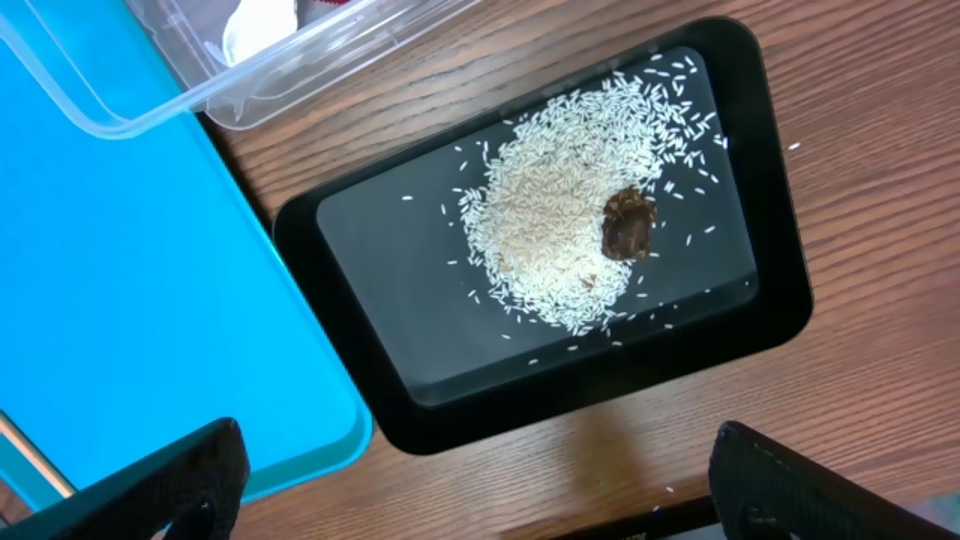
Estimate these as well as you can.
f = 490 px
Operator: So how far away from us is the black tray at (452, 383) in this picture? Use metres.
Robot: Maybe 0.349 m.
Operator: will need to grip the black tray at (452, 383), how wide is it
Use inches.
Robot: I'd estimate 7.7 in.
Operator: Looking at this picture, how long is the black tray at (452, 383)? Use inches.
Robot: Roughly 11.1 in at its longest.
